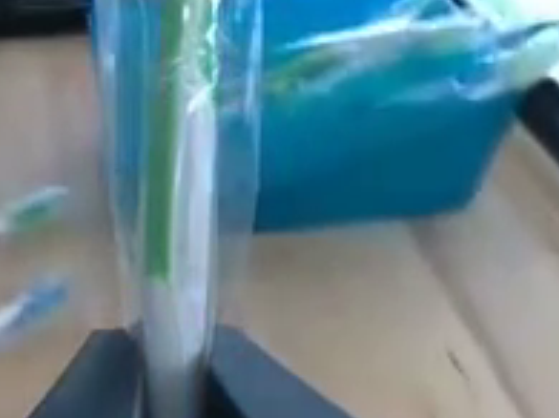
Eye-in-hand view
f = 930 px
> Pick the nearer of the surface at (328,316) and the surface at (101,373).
the surface at (101,373)
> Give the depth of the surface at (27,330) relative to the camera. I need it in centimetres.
37.4 cm
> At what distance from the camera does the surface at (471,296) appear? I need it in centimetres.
42.1 cm
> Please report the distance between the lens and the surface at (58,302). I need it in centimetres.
39.0 cm
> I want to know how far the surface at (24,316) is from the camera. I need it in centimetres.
37.7 cm
